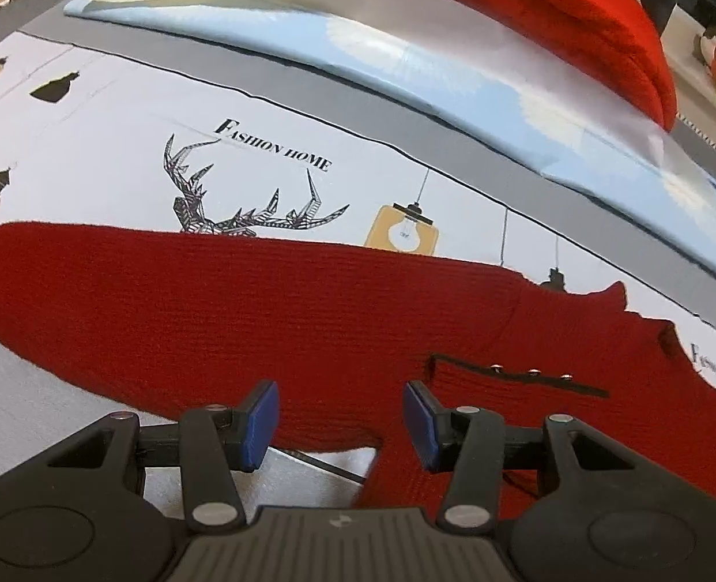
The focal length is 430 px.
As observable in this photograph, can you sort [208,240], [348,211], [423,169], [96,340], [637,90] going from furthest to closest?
[637,90], [423,169], [348,211], [208,240], [96,340]

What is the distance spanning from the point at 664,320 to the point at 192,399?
47.6 centimetres

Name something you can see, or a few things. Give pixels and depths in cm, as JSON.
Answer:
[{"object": "printed sheet", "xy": [126, 131], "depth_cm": 37.0}]

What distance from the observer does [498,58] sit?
55.9 cm

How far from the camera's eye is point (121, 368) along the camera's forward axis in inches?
10.07

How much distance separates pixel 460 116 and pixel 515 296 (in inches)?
10.42

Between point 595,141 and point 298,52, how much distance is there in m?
0.460

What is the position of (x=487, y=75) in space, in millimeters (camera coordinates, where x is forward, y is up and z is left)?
(561, 318, -194)

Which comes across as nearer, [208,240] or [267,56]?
[208,240]

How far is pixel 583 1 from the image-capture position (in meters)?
0.437

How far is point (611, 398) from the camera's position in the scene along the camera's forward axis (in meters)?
0.334

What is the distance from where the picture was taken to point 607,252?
0.464m

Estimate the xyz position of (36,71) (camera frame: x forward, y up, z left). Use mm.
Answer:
(388, 287, 419)

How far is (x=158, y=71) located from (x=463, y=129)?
0.389 meters

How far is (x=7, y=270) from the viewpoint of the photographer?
0.858 ft

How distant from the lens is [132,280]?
0.948 ft

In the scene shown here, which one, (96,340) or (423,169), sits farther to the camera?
(423,169)

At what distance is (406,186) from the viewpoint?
1.386ft
